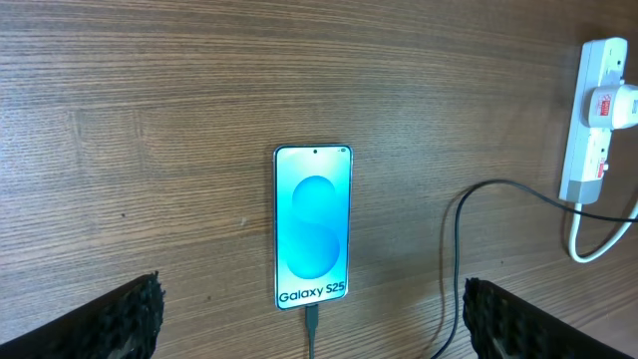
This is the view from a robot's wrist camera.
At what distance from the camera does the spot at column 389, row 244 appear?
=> approximately 13.1 inches
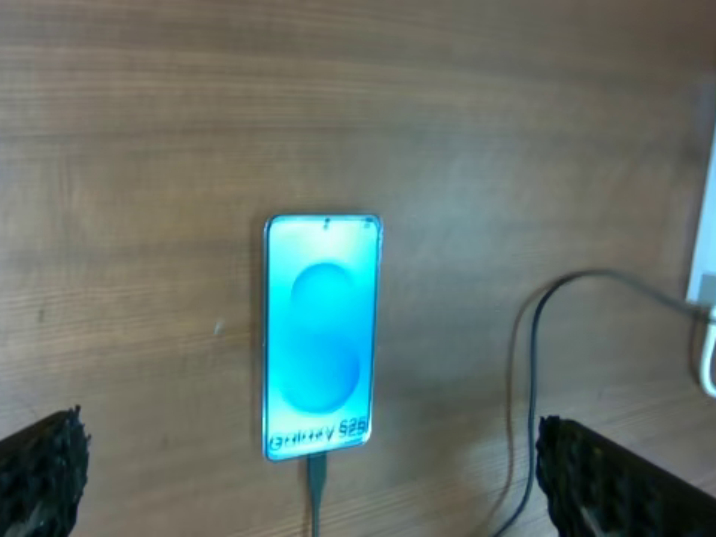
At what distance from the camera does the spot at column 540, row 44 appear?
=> approximately 13.0 inches
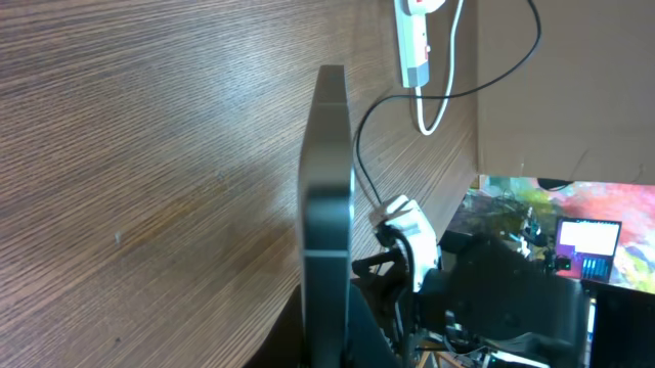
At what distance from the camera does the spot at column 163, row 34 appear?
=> approximately 8.6 inches
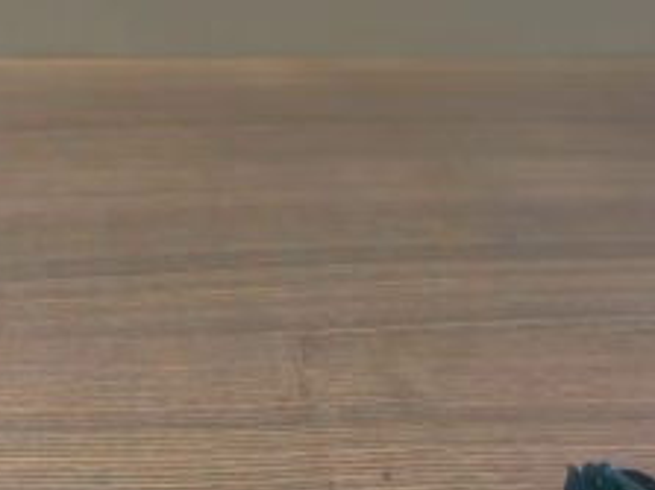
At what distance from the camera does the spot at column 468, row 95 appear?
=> approximately 23.9 inches
